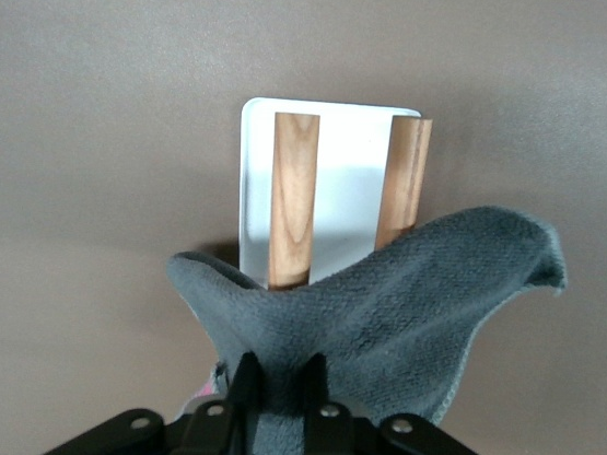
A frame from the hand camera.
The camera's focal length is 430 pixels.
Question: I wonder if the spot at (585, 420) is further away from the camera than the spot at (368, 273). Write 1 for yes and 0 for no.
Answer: 1

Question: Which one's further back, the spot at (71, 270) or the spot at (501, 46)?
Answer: the spot at (71, 270)

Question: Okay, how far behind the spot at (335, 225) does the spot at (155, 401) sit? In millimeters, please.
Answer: That's about 55mm.

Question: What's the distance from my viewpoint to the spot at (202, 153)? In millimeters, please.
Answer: Its depth is about 264mm.

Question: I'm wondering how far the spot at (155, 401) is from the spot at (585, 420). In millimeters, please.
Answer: Around 329mm, point to point.

